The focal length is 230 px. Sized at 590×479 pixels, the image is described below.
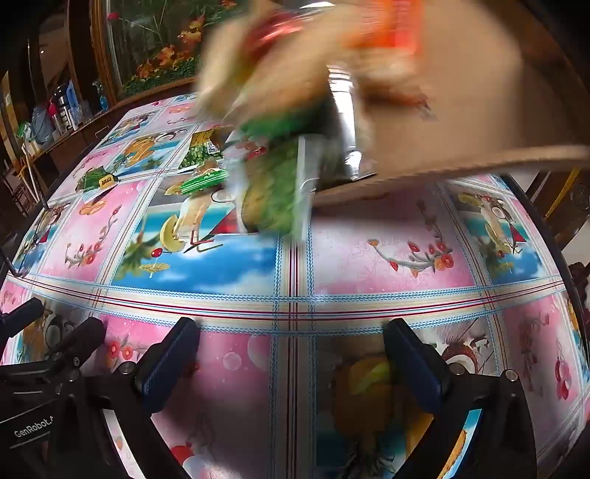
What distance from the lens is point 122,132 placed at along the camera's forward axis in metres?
0.332

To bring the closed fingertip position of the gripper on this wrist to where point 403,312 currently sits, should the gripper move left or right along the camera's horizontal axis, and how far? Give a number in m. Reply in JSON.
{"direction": "right", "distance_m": 0.064}

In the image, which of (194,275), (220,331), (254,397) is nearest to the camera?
(254,397)

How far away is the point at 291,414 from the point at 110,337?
0.395ft

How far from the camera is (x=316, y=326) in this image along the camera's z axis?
11.5 centimetres

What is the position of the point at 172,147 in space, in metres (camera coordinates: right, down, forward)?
(-0.156, -0.140, 0.244)

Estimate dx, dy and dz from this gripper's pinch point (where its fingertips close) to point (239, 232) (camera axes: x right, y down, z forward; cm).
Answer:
(-3.7, -5.2, 2.4)

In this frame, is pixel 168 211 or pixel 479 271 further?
pixel 168 211

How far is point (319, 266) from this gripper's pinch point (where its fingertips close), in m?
0.034

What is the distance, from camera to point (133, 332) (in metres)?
0.108

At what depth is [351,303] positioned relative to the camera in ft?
0.401

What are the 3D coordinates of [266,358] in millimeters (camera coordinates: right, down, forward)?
(-12, 52, 104)

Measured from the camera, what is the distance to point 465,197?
0.185 metres

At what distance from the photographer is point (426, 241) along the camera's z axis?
5.87 inches

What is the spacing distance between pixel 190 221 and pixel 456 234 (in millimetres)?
218

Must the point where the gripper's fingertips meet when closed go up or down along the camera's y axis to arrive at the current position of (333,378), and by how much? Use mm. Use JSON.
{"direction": "down", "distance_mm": 24}

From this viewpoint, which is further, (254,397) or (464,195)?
(464,195)

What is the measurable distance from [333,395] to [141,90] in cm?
150.6

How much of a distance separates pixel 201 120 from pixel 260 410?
0.382 meters

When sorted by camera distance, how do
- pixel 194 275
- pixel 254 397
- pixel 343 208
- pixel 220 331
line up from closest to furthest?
pixel 254 397 → pixel 220 331 → pixel 194 275 → pixel 343 208

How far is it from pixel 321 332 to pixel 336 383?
28 millimetres

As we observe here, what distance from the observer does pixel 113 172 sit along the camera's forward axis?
225 mm

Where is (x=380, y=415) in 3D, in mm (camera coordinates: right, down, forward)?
(44, 79, 84)

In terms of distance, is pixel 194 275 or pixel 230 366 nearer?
pixel 230 366

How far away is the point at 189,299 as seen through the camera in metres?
0.123

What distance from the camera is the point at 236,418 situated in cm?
8.5

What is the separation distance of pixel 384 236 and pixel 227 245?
0.109 metres
